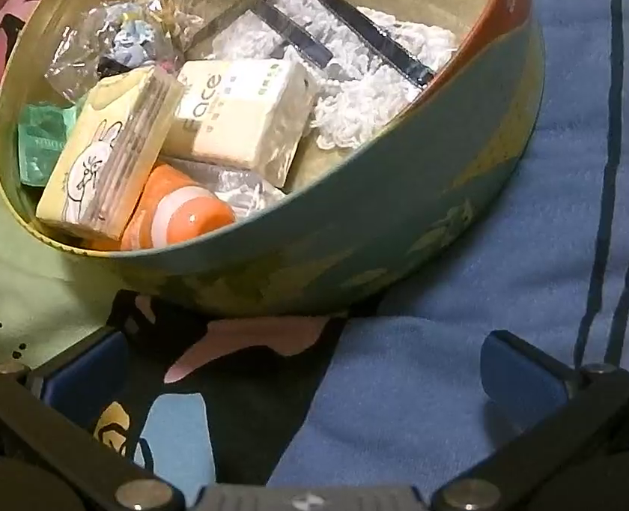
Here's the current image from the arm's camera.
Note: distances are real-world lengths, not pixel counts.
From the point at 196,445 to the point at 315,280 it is 0.094 metres.
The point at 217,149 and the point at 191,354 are 0.092 metres apart.
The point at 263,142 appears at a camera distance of 0.232 metres.
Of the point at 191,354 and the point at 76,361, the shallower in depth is the point at 76,361.
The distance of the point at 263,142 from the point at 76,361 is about 0.146 metres.
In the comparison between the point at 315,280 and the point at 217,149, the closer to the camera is the point at 315,280.
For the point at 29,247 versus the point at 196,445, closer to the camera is the point at 196,445.
